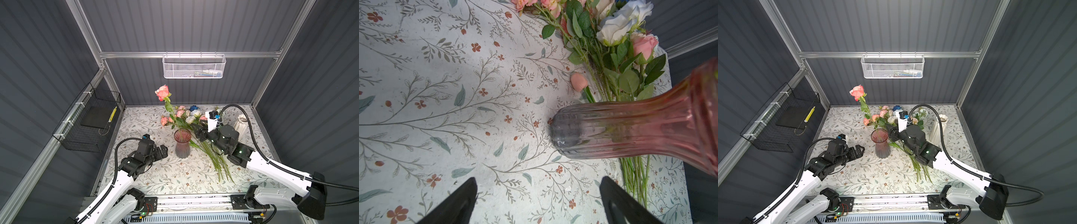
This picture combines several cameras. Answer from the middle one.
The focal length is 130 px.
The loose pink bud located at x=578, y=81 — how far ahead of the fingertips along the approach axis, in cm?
Approx. 22.6 cm.
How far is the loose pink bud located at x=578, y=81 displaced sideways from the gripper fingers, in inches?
3.8 in right, roughly.
